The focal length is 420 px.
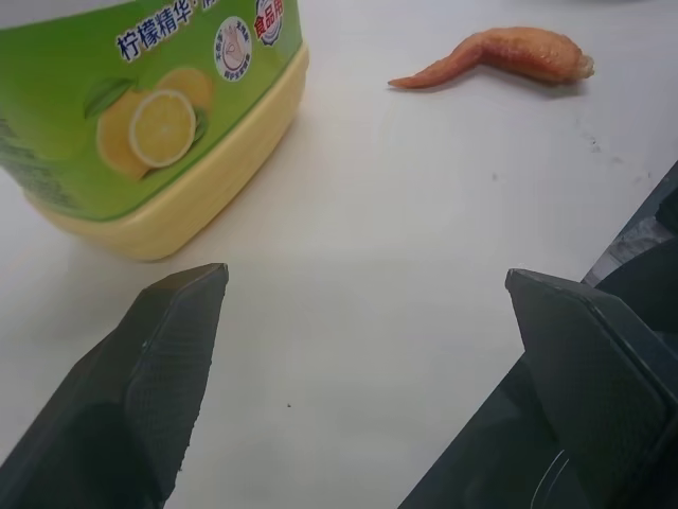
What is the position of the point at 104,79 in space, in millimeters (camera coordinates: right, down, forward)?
(-69, -53, 123)

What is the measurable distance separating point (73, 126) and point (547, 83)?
0.779 ft

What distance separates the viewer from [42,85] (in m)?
0.112

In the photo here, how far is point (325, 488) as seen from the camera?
0.458ft

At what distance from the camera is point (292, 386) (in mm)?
157

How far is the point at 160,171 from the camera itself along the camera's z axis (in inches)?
6.29

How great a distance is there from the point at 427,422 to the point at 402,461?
1.6 cm

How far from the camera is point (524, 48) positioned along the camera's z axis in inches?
8.90

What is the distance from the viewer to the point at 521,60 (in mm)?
230

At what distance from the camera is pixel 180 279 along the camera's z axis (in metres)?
0.084

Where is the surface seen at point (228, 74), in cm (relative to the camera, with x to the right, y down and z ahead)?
(-4.3, -7.2, 16.5)

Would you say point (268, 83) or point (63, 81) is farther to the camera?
point (268, 83)

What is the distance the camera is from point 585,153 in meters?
0.205

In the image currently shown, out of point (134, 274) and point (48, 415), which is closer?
point (48, 415)

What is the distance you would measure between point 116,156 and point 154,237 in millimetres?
42

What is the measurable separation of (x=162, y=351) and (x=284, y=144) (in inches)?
7.38

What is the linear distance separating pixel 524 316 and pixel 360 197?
0.126 m

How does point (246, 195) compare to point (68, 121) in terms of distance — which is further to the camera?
point (246, 195)

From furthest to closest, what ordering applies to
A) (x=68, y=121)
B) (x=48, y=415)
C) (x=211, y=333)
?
(x=68, y=121) > (x=211, y=333) > (x=48, y=415)

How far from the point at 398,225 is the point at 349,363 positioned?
0.226 ft

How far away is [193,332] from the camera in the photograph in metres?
0.078

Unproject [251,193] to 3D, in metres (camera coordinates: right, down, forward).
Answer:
(-0.045, -0.033, 0.221)

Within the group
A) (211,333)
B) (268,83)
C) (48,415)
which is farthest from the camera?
(268,83)
